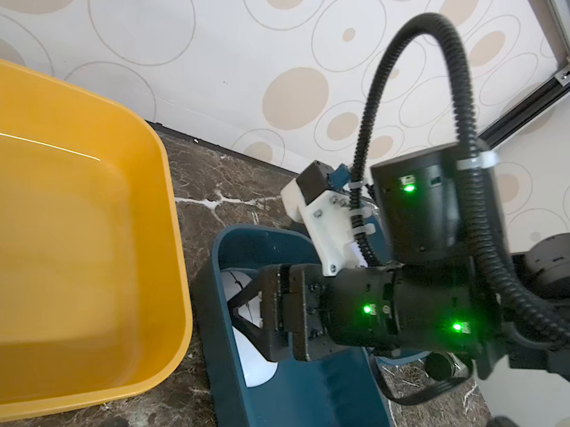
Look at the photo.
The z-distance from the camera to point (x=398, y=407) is 0.45 metres.
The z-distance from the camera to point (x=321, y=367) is 0.39 metres.
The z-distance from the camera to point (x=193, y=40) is 0.43 metres.
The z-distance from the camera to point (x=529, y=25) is 0.55 metres.
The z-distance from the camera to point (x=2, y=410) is 0.17 metres.
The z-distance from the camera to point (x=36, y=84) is 0.30 metres.
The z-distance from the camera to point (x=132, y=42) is 0.41 metres.
